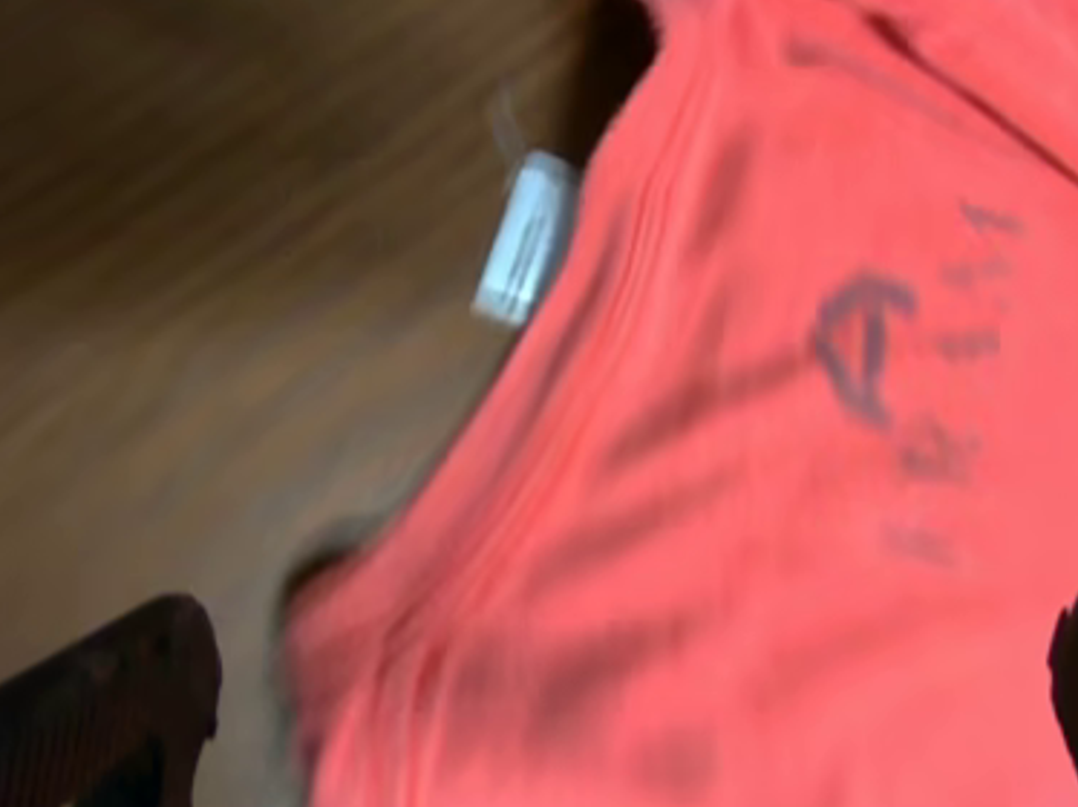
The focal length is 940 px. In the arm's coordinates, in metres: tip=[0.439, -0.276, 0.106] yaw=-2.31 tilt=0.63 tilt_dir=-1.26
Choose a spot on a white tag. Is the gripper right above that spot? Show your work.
White tag: pixel (526, 237)
Going straight down, the gripper lands at: (457, 510)
Gap right in the picture ≈ 0.013 m
Gap up in the picture ≈ 0.057 m
Picture right, in the arm's axes = (cos(yaw), sin(yaw)) = (cos(-2.31), sin(-2.31)) = (-0.674, -0.739)
Picture up, in the arm's axes = (-sin(yaw), cos(yaw)) = (0.739, -0.674)
Move = gap right × picture right + gap up × picture up = 0.013 × (-0.674, -0.739) + 0.057 × (0.739, -0.674) = (0.033, -0.048) m
Target = tip + move = (0.439, -0.276) + (0.033, -0.048) = (0.472, -0.324) m
Distance to move = √(0.033² + (-0.048)²) = 0.058 m
Lined up (within 0.02 m)? 0.058 ≥ 0.02, so no
